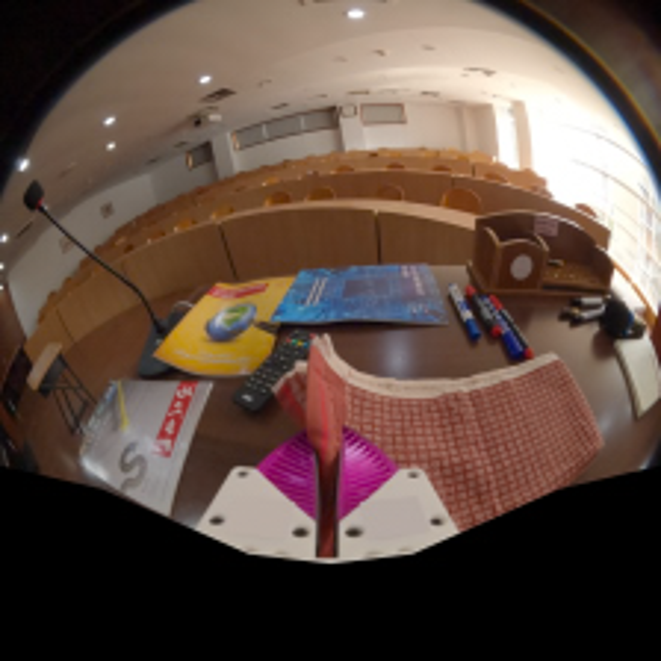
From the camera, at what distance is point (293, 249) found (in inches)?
87.79

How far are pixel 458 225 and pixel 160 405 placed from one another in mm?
1465

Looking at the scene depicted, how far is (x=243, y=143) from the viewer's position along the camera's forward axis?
5.313 meters

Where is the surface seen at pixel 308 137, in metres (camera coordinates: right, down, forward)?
(-0.579, -4.952, 5.263)

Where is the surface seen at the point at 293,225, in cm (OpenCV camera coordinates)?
(-31.9, -89.0, 207.9)

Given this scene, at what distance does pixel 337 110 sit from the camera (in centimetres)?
469.7

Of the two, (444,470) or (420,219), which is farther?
(420,219)

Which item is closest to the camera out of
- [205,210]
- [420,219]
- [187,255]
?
[420,219]

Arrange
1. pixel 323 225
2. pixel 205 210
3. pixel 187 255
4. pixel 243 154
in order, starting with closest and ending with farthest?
pixel 323 225 < pixel 187 255 < pixel 205 210 < pixel 243 154

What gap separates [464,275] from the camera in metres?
0.468

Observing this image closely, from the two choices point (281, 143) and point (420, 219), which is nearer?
point (420, 219)

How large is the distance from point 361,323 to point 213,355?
9.54 inches

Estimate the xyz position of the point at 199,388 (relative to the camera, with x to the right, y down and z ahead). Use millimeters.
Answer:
(-194, 86, 340)

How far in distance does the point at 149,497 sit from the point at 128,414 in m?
0.164

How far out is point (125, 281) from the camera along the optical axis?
32.0cm

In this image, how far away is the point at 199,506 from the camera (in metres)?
0.199

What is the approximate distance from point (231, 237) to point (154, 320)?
92.83 inches

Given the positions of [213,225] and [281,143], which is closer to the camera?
[213,225]

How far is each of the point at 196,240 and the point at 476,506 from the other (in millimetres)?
3099

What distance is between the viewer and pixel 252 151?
549.2 centimetres

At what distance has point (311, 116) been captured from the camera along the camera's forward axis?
4.895 meters

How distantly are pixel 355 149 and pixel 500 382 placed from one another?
6.847 meters

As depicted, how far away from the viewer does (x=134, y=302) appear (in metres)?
2.948
